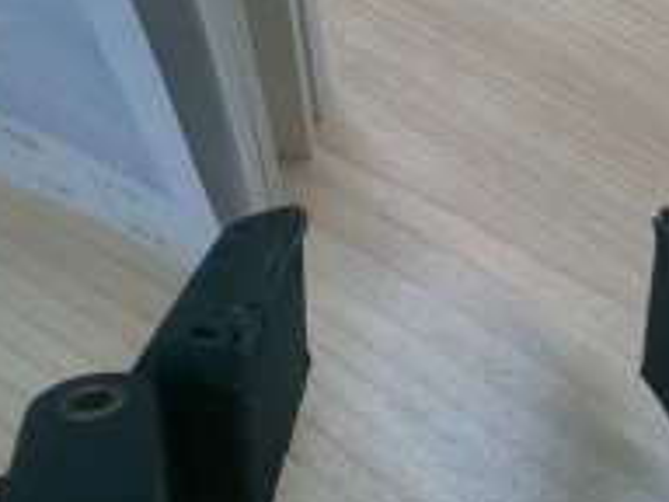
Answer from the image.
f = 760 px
Report the depth value at point x=573, y=305. approximately 13.0 centimeters
Identify the one closer to the camera: point x=426, y=109 or point x=391, y=360. point x=391, y=360
Along the viewing direction, how far away is point x=263, y=1? approximately 11.7 centimeters
Taking depth into account, what's the distance between point x=371, y=43 and point x=426, y=109? approximately 2.1 centimeters
How far is point x=566, y=12 from me, looking through this camera? approximately 15.9 centimeters
